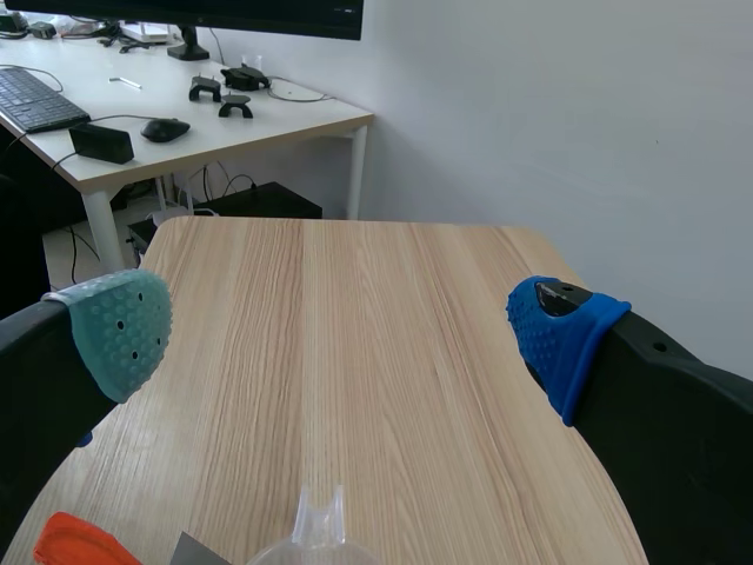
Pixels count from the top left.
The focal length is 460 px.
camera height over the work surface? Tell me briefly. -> The lens's height over the work surface is 37 cm.
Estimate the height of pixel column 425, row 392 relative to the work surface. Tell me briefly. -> Pixel column 425, row 392 is 0 cm above the work surface.
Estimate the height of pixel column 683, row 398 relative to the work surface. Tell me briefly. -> Pixel column 683, row 398 is 32 cm above the work surface.
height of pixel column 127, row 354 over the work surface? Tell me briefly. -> Measured up from the work surface, pixel column 127, row 354 is at 29 cm.
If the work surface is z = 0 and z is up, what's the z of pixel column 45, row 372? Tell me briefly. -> Measured up from the work surface, pixel column 45, row 372 is at 30 cm.
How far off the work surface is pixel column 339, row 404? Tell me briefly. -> Pixel column 339, row 404 is 0 cm above the work surface.
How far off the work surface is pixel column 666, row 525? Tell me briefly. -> Measured up from the work surface, pixel column 666, row 525 is at 29 cm.
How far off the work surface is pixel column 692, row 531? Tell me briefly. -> Pixel column 692, row 531 is 30 cm above the work surface.
